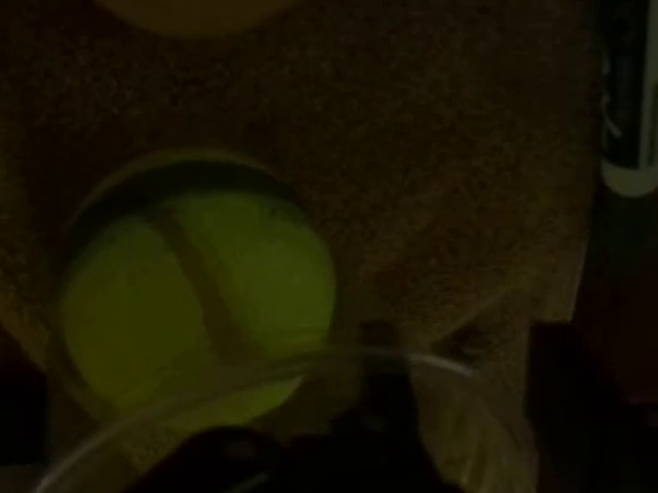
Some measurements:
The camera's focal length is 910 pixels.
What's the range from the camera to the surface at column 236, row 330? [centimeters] 19 centimeters
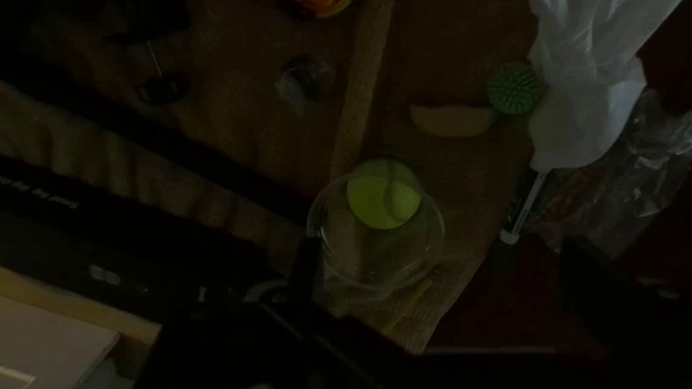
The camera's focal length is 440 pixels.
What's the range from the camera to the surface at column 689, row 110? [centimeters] 32 centimeters
